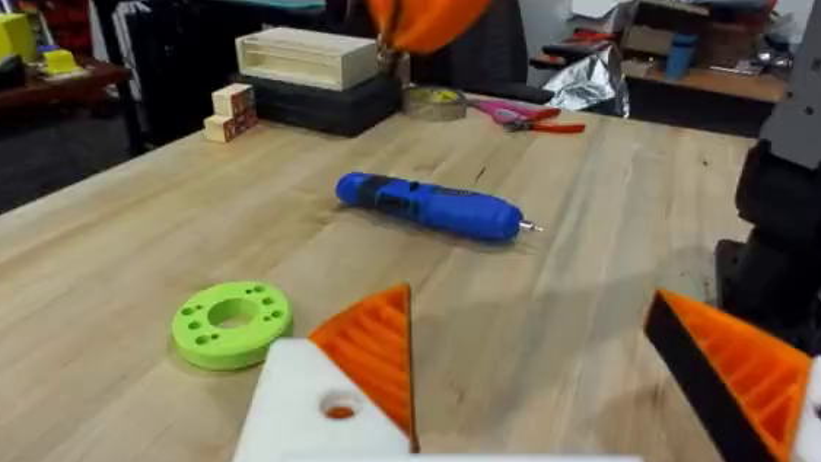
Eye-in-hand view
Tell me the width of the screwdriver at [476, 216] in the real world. 4.2 cm
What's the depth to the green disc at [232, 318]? 42.9 cm
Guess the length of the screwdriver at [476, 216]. 22.9 cm
